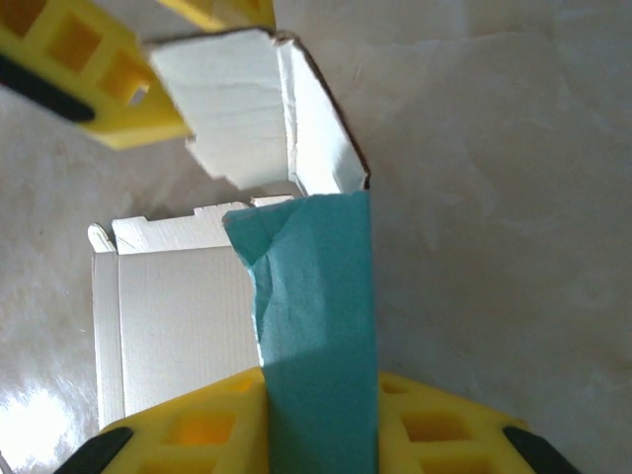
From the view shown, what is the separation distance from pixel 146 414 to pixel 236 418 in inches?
0.64

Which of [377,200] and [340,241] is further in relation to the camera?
[377,200]

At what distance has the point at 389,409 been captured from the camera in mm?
70

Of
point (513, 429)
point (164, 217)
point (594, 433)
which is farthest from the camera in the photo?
point (164, 217)

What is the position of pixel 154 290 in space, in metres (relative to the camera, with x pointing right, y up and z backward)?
(-0.104, -0.032, -0.249)

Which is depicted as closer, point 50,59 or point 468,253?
point 50,59

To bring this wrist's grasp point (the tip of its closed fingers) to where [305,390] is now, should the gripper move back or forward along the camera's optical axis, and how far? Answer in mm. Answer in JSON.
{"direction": "back", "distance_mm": 26}

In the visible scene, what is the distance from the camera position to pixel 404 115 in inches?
6.90

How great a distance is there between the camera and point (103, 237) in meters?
0.271

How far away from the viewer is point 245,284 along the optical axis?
0.708 feet

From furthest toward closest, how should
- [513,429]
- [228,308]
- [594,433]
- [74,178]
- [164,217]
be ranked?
[74,178] > [164,217] > [228,308] > [594,433] > [513,429]

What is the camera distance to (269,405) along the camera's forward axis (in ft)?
0.235

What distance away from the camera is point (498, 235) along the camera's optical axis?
0.159 m

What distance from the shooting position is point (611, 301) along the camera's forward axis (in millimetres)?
142

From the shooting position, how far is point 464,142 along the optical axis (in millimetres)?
164

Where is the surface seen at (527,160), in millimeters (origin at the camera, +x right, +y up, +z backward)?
(84, 32, -153)

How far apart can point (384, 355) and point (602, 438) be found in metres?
0.086

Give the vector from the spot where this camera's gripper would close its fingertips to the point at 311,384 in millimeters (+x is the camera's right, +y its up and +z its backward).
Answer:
(-1, 11, 27)

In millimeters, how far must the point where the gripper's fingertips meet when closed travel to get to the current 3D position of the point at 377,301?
94

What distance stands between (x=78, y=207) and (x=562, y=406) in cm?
31.5

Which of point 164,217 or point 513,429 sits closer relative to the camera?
point 513,429

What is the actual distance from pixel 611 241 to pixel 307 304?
0.134m

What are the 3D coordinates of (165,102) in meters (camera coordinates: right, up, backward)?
(-0.038, 0.035, -0.097)

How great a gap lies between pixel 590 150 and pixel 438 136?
0.056 meters

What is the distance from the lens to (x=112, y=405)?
10.58 inches

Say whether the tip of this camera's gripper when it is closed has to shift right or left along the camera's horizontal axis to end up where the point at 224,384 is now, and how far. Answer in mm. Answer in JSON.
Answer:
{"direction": "left", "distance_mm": 20}

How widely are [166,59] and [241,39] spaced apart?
0.016m
